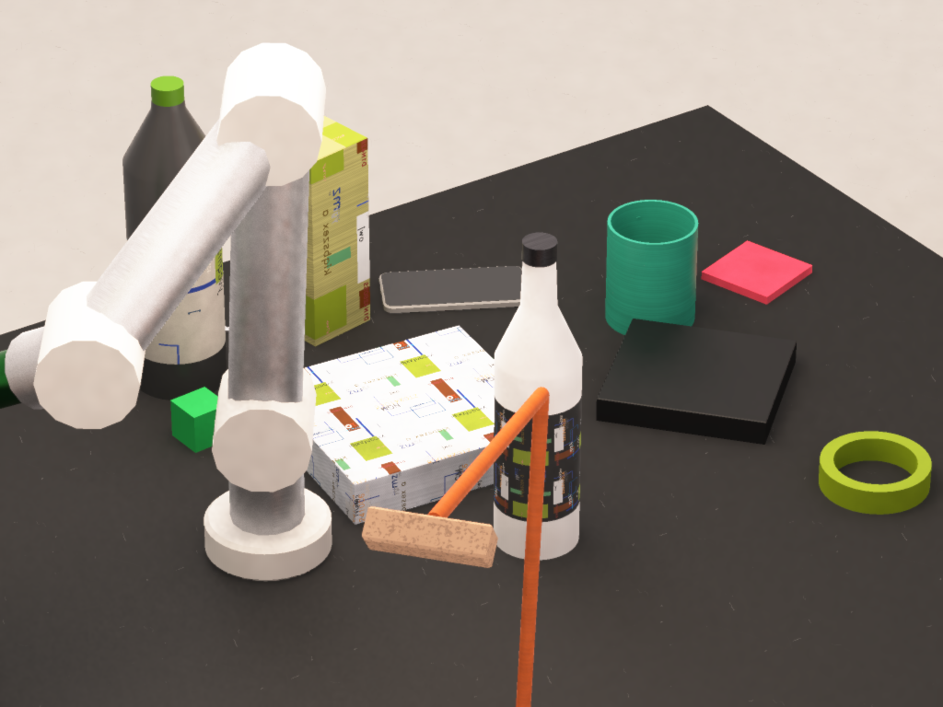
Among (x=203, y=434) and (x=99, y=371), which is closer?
(x=99, y=371)

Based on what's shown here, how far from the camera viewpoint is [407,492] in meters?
3.46

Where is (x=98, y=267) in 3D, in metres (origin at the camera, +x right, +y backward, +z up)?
(-0.515, -5.356, 0.119)

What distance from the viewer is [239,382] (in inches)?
130.14

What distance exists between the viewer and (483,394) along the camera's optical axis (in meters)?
3.56

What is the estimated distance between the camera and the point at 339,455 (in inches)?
136.64

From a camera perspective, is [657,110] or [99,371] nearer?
[99,371]

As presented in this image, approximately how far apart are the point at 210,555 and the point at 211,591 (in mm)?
43

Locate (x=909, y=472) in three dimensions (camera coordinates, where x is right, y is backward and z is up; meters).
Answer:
(0.398, -3.527, -0.108)

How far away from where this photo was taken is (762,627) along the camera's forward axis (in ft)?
10.90

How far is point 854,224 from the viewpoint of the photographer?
12.849 feet

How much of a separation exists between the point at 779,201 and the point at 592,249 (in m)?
0.22

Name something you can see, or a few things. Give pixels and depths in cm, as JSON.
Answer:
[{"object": "mug", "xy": [651, 264], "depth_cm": 368.1}, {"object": "bottle", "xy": [518, 374], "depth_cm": 331.4}]

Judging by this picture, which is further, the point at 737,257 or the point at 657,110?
the point at 657,110

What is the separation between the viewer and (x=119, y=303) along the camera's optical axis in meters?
3.13

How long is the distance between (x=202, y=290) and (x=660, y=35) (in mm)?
2479

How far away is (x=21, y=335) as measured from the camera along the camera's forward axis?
3187 mm

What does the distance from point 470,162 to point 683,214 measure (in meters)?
1.90
